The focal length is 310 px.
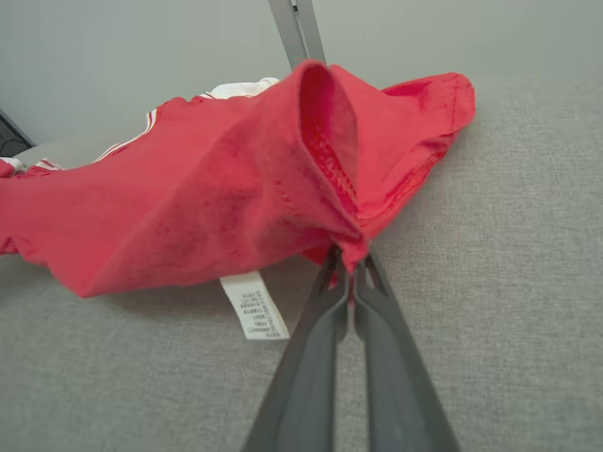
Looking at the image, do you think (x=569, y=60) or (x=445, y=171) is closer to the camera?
(x=445, y=171)

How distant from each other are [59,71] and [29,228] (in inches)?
33.75

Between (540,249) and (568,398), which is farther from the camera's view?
(540,249)

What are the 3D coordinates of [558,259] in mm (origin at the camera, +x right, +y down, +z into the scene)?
(130, 17, 140)

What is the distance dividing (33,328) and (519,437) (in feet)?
0.949

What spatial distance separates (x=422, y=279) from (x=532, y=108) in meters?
0.188

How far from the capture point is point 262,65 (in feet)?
2.144

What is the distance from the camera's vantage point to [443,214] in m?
0.180

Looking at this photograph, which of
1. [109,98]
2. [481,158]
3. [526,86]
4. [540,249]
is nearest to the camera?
[540,249]

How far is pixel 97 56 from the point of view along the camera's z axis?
29.92 inches

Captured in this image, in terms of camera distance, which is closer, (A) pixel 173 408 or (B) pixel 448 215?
(A) pixel 173 408

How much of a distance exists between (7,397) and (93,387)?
2.62 inches

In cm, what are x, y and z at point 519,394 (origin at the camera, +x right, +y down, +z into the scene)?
(8.7, 6.8, 11.3)

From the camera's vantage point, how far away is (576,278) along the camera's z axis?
132 millimetres

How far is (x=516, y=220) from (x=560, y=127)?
4.17 inches

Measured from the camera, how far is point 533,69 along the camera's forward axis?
1.616ft

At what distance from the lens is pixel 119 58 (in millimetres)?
745

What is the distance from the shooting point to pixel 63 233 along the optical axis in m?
0.186

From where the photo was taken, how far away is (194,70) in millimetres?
710

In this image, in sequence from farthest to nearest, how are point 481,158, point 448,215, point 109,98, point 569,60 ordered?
point 109,98, point 569,60, point 481,158, point 448,215

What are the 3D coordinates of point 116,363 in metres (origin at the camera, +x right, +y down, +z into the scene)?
(-0.103, 0.077, 0.185)

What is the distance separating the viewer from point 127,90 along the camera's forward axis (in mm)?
806

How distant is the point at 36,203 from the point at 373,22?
1.818ft
